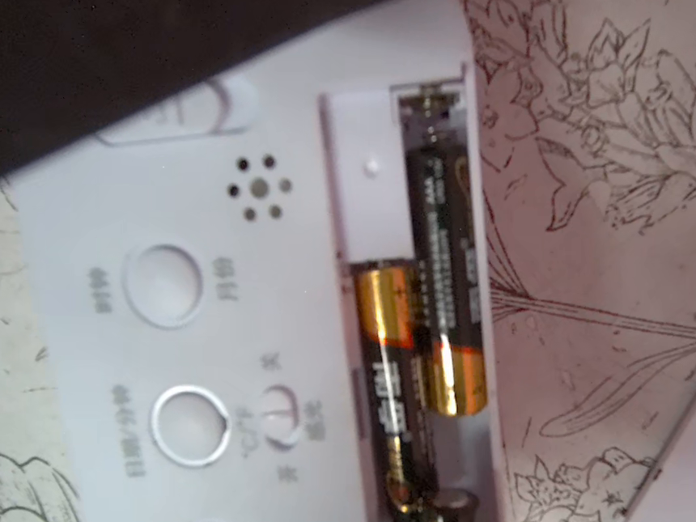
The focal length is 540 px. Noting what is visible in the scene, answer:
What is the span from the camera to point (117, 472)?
0.098 meters

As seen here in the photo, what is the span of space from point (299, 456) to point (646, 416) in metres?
0.089

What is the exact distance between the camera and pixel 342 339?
88 mm

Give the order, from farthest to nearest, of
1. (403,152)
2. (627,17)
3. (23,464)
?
1. (23,464)
2. (627,17)
3. (403,152)

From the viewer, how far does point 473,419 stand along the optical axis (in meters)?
0.091

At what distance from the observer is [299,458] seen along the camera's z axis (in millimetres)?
91

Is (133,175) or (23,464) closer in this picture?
(133,175)

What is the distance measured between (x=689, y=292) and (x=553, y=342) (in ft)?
0.114

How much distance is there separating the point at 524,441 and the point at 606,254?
0.158 ft

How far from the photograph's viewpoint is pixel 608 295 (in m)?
0.123

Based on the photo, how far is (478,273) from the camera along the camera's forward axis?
8.8 cm

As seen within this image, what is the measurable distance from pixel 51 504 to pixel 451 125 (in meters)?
0.145

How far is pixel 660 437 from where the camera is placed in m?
0.122

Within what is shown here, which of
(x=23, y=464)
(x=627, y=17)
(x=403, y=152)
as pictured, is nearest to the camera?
(x=403, y=152)

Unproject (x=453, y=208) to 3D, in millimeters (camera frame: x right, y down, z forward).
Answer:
(17, -8, 87)

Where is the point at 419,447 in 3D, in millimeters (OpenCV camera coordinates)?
(13, 30, 91)

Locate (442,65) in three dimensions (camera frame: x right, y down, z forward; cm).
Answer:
(1.5, -2.7, 8.4)

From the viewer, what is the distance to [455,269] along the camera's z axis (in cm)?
8.8

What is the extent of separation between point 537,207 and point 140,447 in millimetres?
94

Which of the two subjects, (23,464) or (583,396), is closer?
(583,396)

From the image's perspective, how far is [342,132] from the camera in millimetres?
89

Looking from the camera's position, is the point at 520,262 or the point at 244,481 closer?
the point at 244,481

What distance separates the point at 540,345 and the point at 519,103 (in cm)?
5.3
